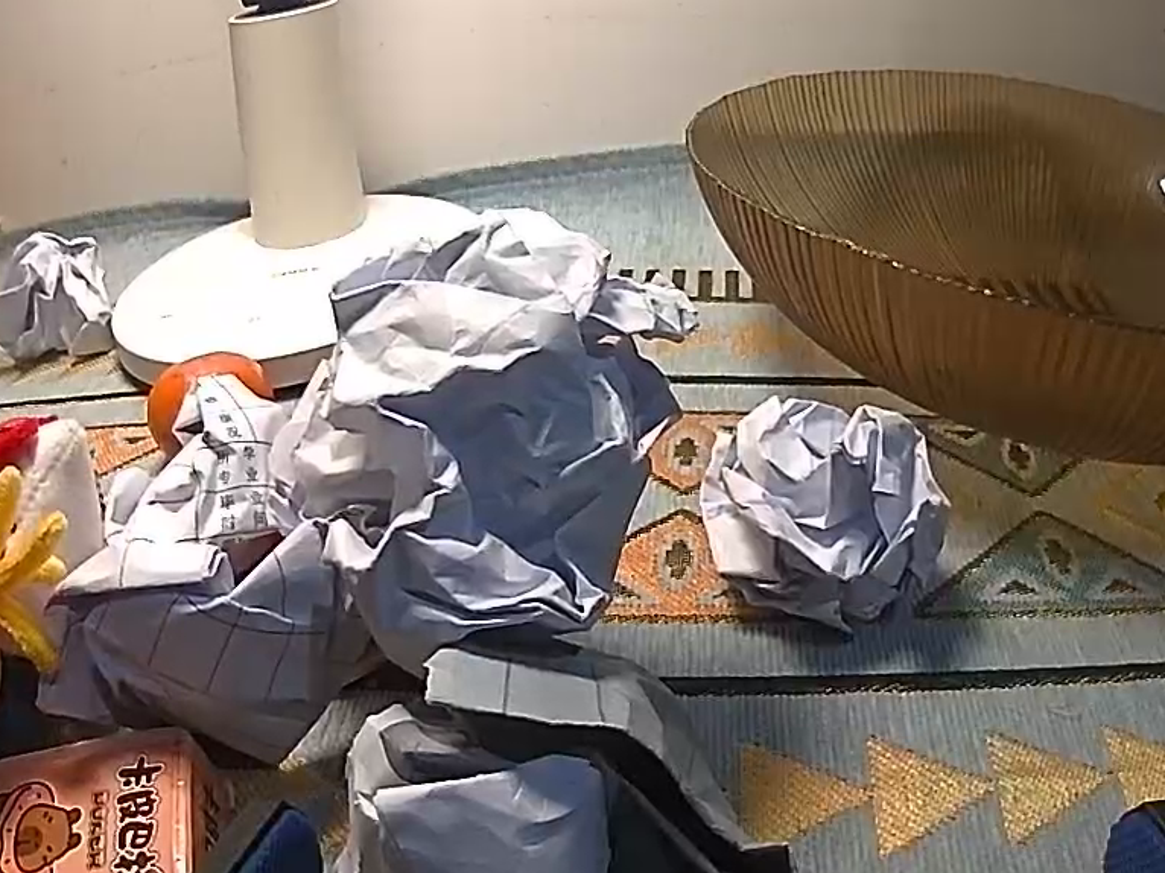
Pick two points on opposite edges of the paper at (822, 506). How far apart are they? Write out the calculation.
True span ≈ 4.6 cm
Endpoints: (790, 613), (852, 412)
Apparent span = √((852 - 790)² + (613 - 412)²) = 210 px
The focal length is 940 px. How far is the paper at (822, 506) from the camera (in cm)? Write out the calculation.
Depth = focal length × true span / apparent span = 940 × 4.6 / 210 = 20.6 cm
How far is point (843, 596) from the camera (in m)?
0.203
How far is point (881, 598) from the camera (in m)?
0.205
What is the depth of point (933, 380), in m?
0.230
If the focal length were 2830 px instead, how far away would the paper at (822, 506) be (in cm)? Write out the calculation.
Depth = focal length × true span / apparent span = 2830 × 4.6 / 210 = 62.0 cm
